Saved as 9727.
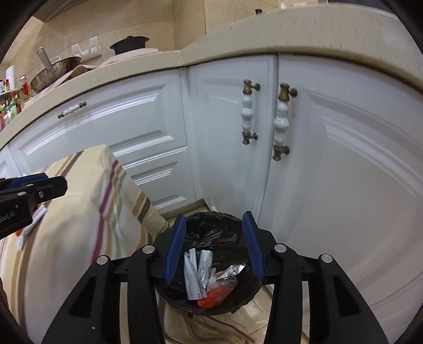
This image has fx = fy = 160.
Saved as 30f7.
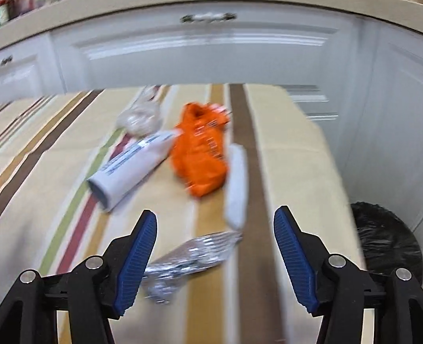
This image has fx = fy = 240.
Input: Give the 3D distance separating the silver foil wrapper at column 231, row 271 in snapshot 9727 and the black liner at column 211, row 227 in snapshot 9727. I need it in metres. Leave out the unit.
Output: 0.140
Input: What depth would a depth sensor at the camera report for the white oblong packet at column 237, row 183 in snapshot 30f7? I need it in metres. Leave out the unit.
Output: 0.203
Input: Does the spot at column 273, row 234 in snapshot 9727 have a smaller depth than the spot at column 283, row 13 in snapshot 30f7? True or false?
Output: true
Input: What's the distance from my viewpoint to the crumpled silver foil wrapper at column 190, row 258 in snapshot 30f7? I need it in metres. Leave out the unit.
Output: 0.151
